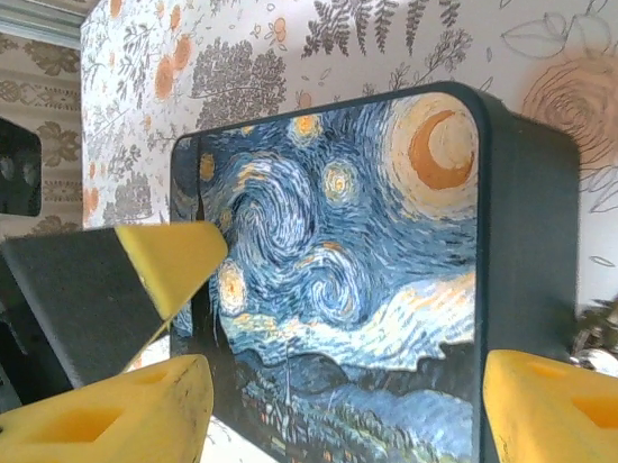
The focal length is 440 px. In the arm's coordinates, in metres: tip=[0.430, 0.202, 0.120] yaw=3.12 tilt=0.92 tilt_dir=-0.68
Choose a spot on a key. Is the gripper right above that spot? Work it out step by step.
Key: pixel (605, 323)
Going straight down, the gripper lands at: (429, 346)
Gap right in the image: about 0.020 m
Gap up in the image: about -0.003 m
Image right, in the arm's axes = (cos(yaw), sin(yaw)) = (cos(3.12), sin(3.12)) = (-1.000, 0.022)
Image up, in the arm's axes = (-sin(yaw), cos(yaw)) = (-0.022, -1.000)
Move = gap right * image right + gap up * image up = 0.020 * (-1.000, 0.022) + (-0.003) * (-0.022, -1.000) = (-0.020, 0.003) m
Goal = tip + move = (0.430, 0.202) + (-0.020, 0.003) = (0.410, 0.205) m
Length of the move = sqrt((-0.020)^2 + 0.003^2) = 0.02022 m
Lined up (within 0.02 m)? 0.02022 >= 0.02, so no
